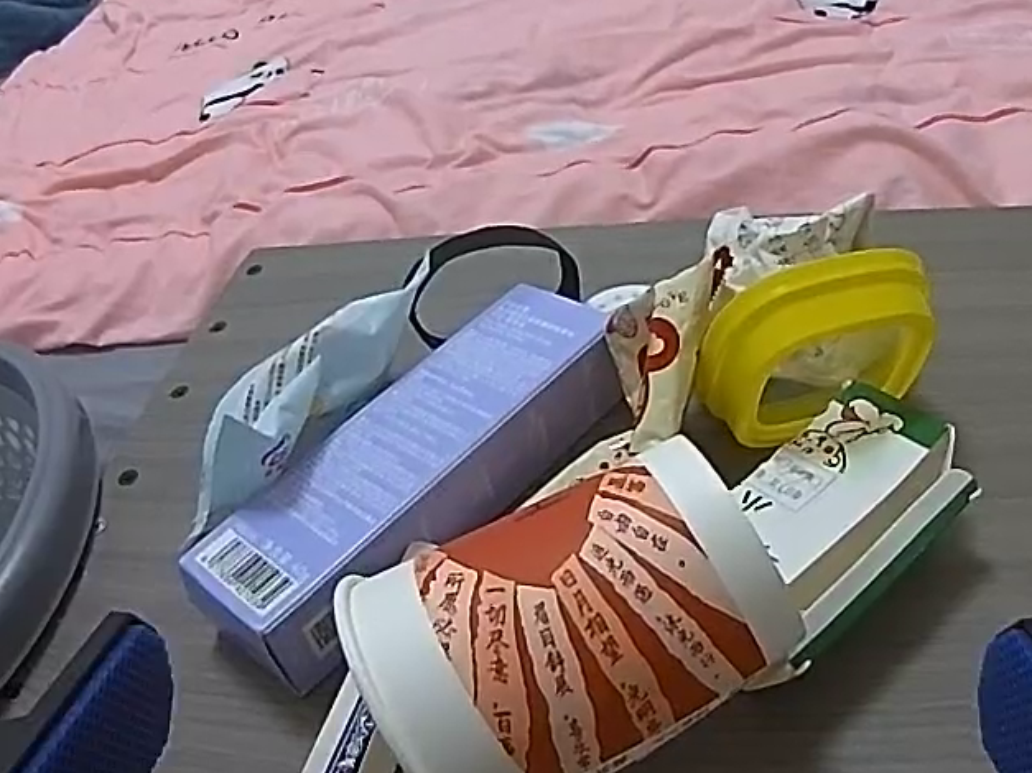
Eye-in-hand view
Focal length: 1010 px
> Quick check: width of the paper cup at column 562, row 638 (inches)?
2.2 inches
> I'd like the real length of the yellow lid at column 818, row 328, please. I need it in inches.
2.8 inches
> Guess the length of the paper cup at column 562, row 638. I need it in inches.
3.2 inches
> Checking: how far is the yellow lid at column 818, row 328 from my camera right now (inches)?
10.2 inches
